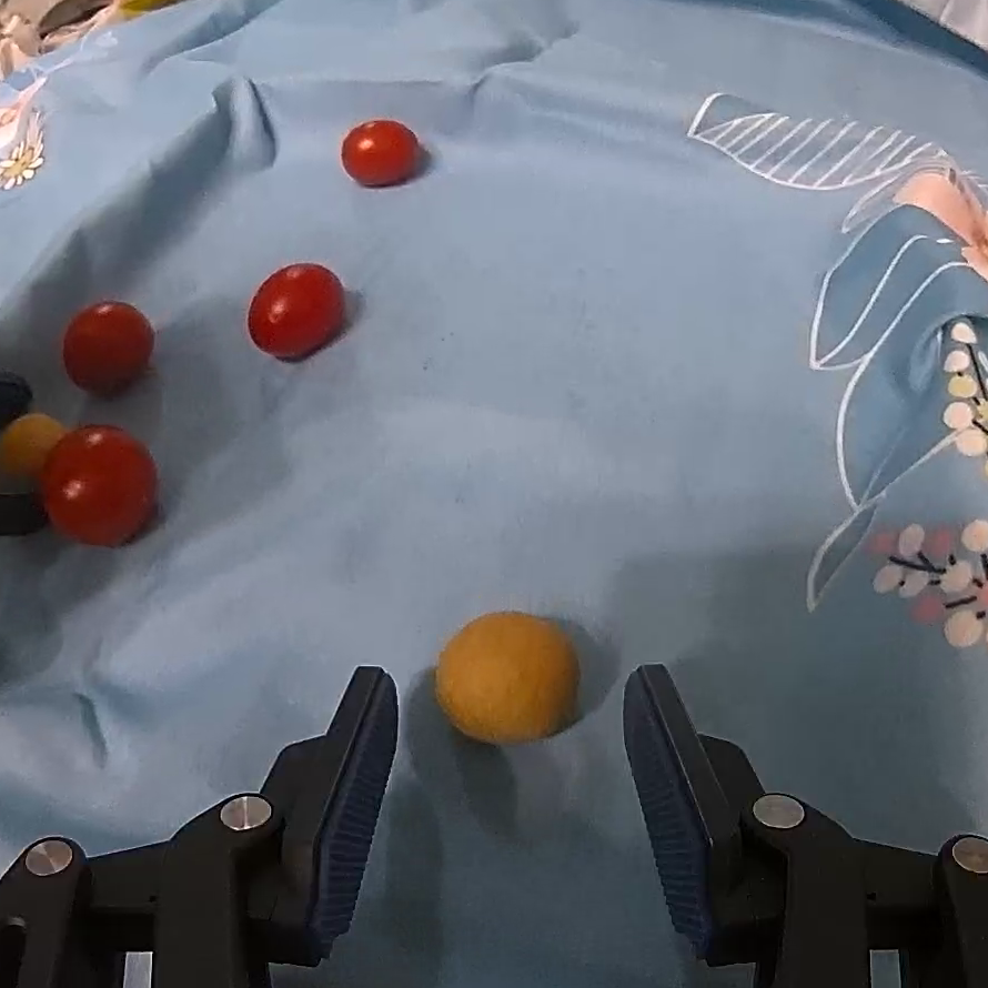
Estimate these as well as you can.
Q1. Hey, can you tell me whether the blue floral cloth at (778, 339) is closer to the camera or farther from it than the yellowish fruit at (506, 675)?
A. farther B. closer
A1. A.

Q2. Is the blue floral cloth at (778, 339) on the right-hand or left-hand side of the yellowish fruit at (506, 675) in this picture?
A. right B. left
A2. A.

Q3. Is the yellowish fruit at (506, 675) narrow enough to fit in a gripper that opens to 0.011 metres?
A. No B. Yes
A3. A.

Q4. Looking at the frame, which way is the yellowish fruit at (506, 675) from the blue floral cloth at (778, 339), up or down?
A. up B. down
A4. B.

